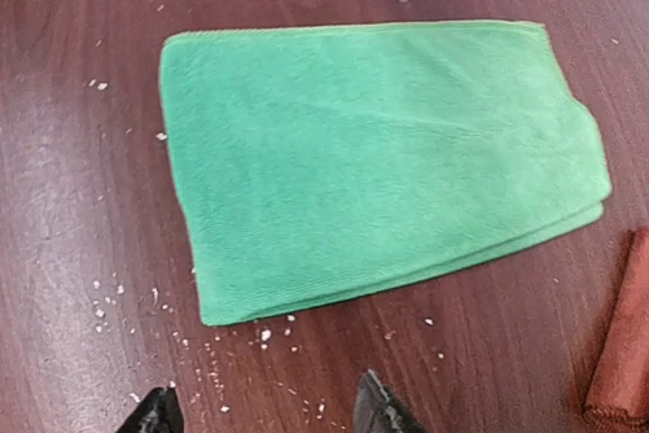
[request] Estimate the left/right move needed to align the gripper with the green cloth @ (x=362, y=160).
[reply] right 52 mm
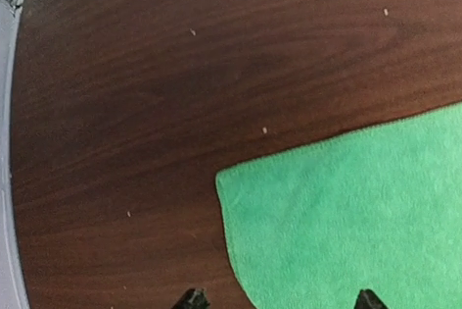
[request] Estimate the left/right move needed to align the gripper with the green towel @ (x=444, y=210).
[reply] right 124 mm
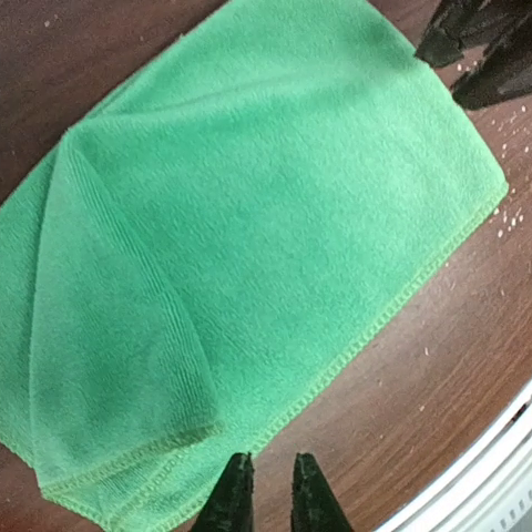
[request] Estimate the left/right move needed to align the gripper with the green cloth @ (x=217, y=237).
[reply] left 21 mm
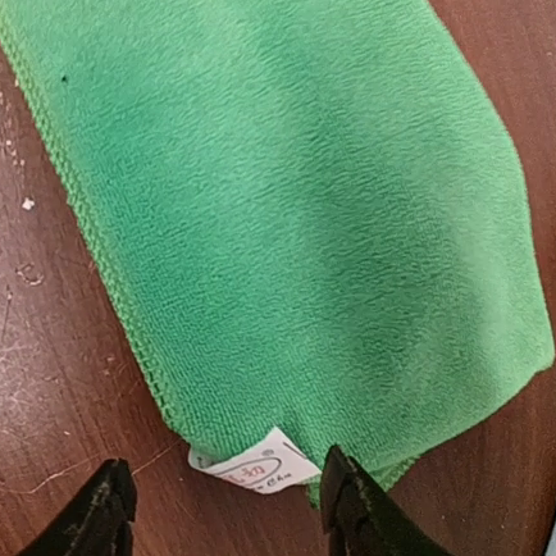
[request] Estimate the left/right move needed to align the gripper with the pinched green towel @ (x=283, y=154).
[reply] right 14 mm
